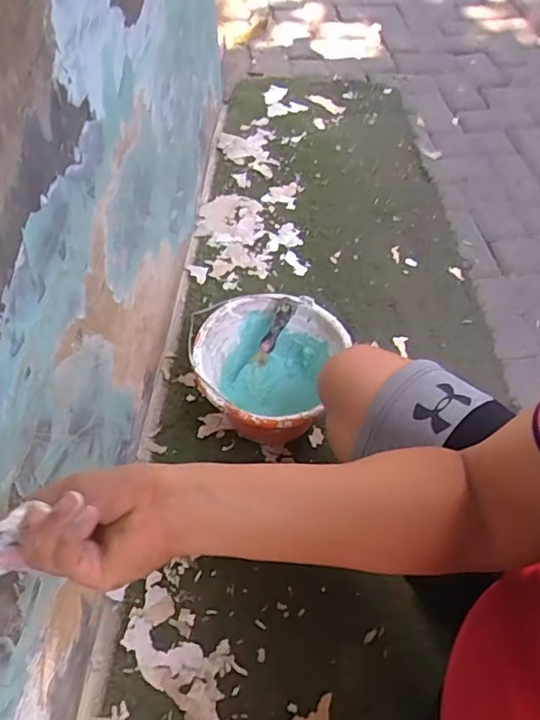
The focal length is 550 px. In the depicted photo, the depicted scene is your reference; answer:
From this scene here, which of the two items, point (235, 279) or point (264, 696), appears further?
point (235, 279)

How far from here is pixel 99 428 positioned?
708 millimetres

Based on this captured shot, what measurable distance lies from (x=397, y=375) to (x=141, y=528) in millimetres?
391

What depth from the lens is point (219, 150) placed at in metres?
1.43

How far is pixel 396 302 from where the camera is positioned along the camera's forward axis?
116.4 cm

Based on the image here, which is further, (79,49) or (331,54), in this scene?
(331,54)

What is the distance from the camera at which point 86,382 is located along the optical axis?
2.123ft

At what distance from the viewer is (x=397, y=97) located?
180.3 centimetres

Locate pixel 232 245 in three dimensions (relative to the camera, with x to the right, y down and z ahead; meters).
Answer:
(-0.083, -0.250, 1.208)

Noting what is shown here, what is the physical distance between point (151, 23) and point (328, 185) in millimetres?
649

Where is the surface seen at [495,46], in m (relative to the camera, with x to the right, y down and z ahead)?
(0.875, -1.218, 2.140)

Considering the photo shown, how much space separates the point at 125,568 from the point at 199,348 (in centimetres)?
52.2

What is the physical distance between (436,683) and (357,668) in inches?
4.24

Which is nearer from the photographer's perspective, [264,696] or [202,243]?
[264,696]

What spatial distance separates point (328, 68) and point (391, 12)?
0.64 metres

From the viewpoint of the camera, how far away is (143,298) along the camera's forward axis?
868mm

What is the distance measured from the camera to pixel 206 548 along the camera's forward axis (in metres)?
0.37

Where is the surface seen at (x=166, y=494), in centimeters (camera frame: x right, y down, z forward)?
(-6.9, 9.0, 36.6)

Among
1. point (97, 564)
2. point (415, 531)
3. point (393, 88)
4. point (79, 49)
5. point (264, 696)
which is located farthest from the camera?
point (393, 88)

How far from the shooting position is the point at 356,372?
67.6 centimetres

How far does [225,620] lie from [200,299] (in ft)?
2.00

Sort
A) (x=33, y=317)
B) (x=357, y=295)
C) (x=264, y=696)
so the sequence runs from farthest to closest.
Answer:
1. (x=357, y=295)
2. (x=264, y=696)
3. (x=33, y=317)

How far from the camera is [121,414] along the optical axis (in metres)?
0.81
